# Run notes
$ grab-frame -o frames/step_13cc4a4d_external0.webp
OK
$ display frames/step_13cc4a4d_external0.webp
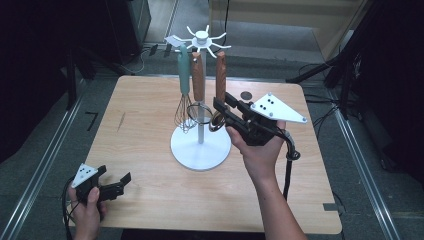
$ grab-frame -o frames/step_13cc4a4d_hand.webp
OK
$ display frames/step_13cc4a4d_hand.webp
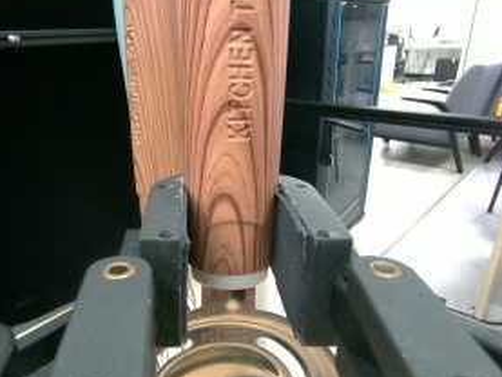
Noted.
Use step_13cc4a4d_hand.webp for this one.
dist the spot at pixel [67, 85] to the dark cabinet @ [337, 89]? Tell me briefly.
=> About 101 cm, straight-line.
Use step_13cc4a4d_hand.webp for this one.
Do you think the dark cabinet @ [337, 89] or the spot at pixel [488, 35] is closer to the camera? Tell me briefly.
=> Looks like the dark cabinet @ [337, 89].
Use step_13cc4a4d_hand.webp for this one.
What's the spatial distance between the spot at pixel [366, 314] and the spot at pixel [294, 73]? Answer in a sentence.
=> I'd say 146 cm.
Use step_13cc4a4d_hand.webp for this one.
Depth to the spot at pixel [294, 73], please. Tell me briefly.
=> Estimated at 145 cm.
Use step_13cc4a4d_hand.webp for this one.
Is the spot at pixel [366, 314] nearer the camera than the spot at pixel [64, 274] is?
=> Yes.
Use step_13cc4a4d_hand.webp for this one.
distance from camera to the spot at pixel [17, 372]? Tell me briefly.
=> Roughly 6 cm.
